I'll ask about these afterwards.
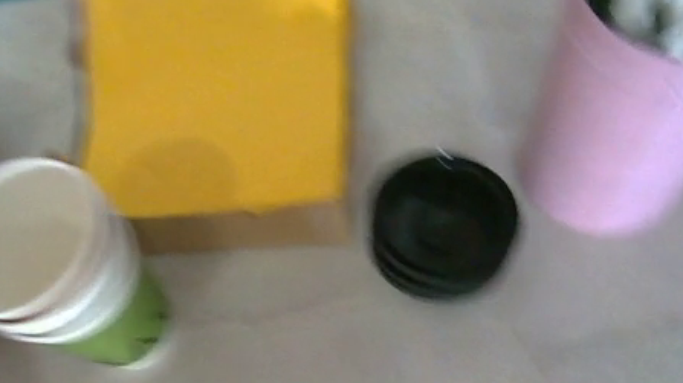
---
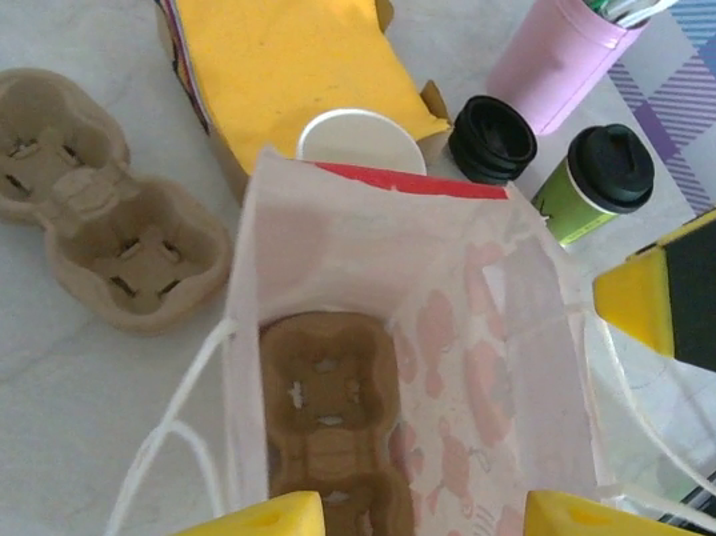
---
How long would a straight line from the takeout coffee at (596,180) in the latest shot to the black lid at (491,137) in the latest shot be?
Best guess: 13.5 cm.
